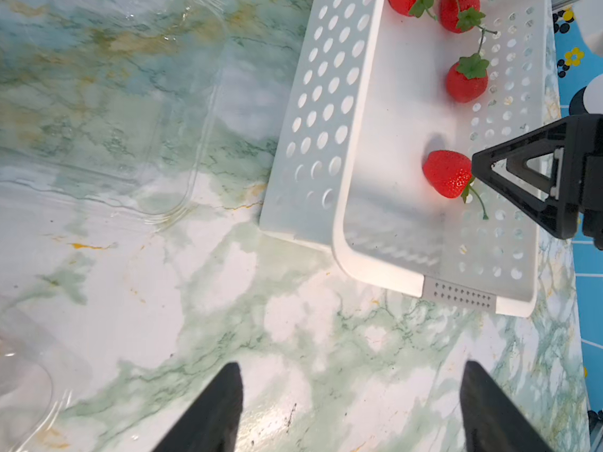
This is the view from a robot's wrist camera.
the strawberry located at x=467, y=73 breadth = 1.5 inches
the white perforated basket located at x=407, y=124 / the strawberry located at x=467, y=73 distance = 3.0 inches
camera-to-strawberry located at x=467, y=73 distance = 13.0 inches
